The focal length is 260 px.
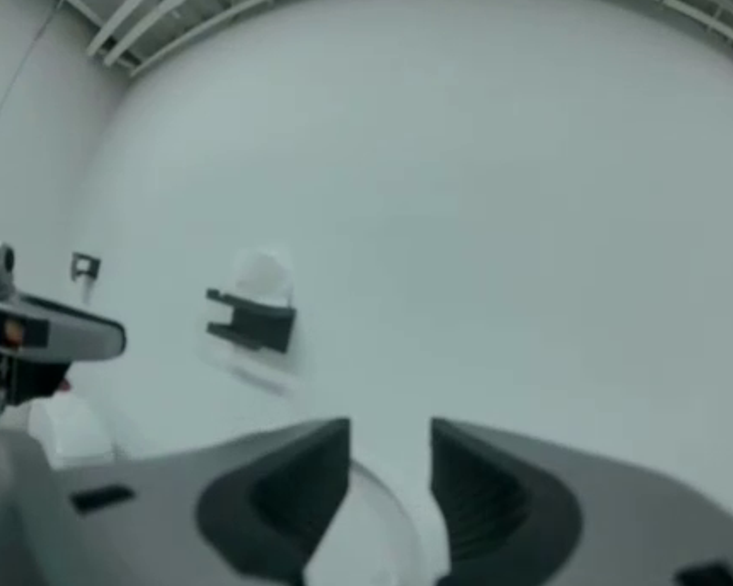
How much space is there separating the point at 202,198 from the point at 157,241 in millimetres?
233

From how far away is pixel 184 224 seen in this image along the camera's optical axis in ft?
2.232

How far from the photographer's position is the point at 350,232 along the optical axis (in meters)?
0.509

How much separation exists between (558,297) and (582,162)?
298 mm

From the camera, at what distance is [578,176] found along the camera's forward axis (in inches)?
15.28

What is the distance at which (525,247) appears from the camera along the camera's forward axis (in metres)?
0.405

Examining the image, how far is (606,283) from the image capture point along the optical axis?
350mm

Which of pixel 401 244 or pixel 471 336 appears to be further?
pixel 401 244

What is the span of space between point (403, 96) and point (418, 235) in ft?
1.243

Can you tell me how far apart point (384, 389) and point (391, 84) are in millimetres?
717

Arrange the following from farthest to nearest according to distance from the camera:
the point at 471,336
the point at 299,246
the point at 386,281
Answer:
1. the point at 299,246
2. the point at 386,281
3. the point at 471,336

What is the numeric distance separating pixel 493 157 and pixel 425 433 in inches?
21.53

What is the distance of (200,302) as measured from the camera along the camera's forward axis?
60.9cm

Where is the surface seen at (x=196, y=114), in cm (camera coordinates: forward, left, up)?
(79.5, 67.7, 69.9)

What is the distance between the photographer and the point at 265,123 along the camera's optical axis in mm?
650

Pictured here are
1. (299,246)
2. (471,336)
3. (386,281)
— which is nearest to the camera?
(471,336)

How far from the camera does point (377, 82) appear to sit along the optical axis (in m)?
0.560

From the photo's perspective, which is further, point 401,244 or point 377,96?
point 377,96

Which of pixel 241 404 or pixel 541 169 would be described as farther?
pixel 241 404

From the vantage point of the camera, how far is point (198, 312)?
0.605m

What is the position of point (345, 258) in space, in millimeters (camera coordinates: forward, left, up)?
(503, 42, 69)

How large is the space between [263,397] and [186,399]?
27.4 cm

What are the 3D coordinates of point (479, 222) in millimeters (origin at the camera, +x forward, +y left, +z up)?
(436, -208, 132)
